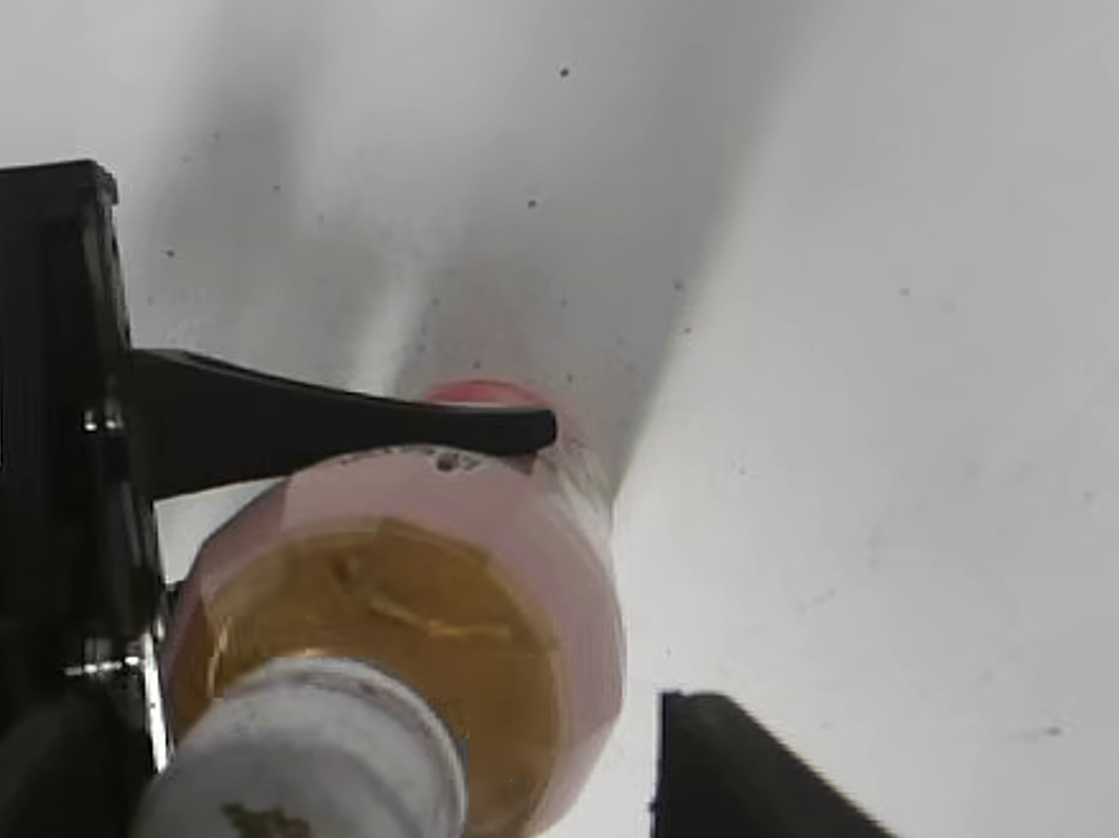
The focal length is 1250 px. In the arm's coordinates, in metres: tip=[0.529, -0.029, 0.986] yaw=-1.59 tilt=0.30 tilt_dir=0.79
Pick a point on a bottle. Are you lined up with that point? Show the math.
Bottle: pixel (411, 627)
Spot straight below the gripper: (381, 791)
Gap right in the picture ≈ -0.001 m
Gap up in the picture ≈ 0.010 m
Picture right, in the arm's axes = (cos(yaw), sin(yaw)) = (cos(-1.59), sin(-1.59)) = (-0.019, -1.000)
Picture up, in the arm's axes = (-sin(yaw), cos(yaw)) = (1.000, -0.019)
Move = gap right * picture right + gap up * picture up = -0.001 * (-0.019, -1.000) + 0.010 * (1.000, -0.019) = (0.010, 0.001) m
New position = tip + move = (0.529, -0.029) + (0.010, 0.001) = (0.539, -0.028) m
Length of the move = sqrt(0.010^2 + 0.001^2) = 0.010 m
Lined up (within 0.02 m)? 0.010 < 0.02, so yes
